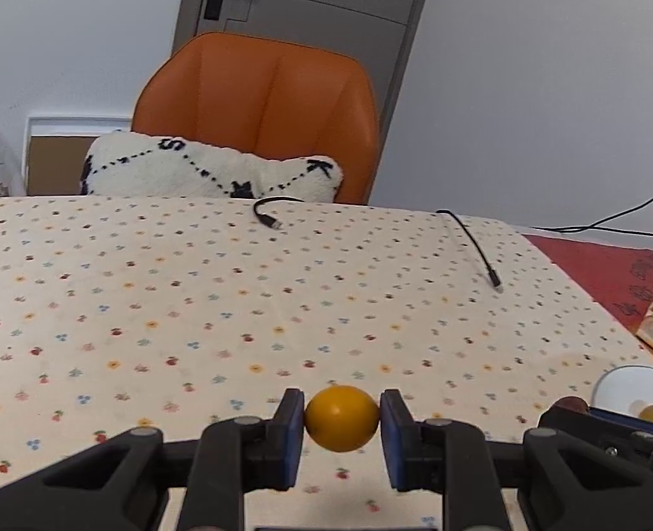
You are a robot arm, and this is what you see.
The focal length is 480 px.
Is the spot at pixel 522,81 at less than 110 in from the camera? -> yep
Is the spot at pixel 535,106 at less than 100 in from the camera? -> yep
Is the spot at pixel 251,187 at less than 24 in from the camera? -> nope
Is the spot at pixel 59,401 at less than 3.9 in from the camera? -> nope
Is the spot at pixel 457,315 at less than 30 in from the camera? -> yep
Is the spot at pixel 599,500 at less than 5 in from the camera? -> yep
